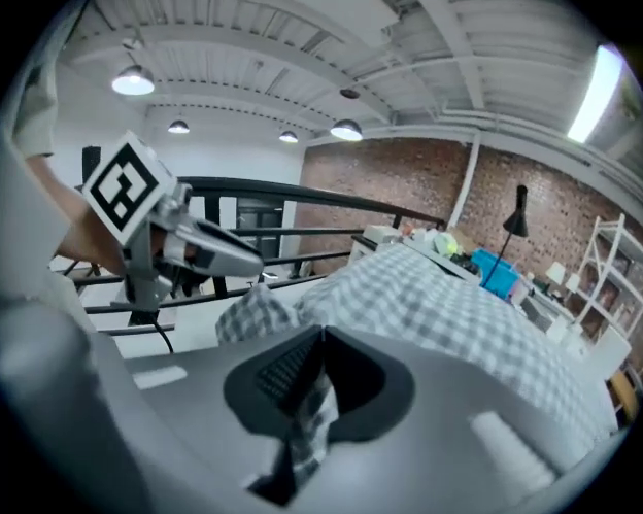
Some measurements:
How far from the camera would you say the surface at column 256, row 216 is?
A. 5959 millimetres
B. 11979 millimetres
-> A
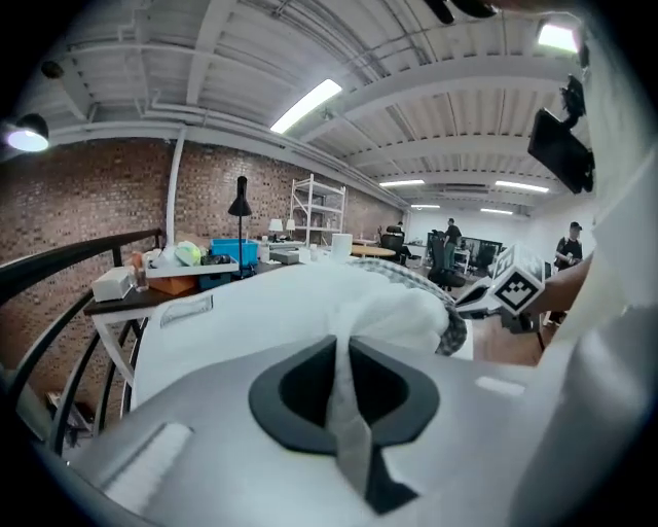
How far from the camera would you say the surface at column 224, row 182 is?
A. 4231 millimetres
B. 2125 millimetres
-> B
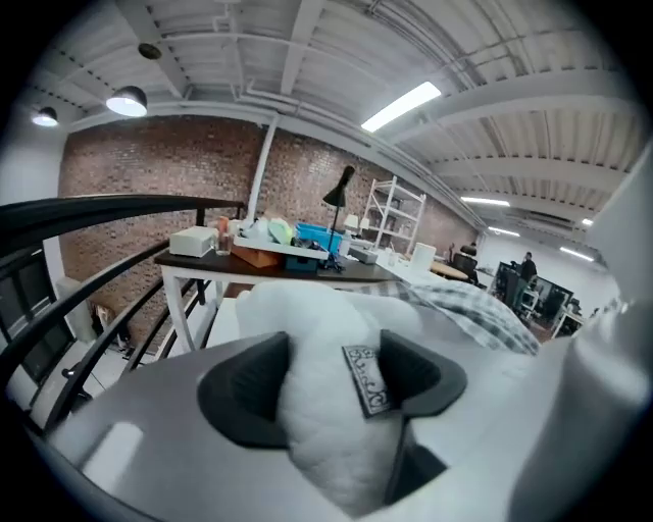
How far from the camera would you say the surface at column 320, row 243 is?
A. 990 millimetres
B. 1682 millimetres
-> A
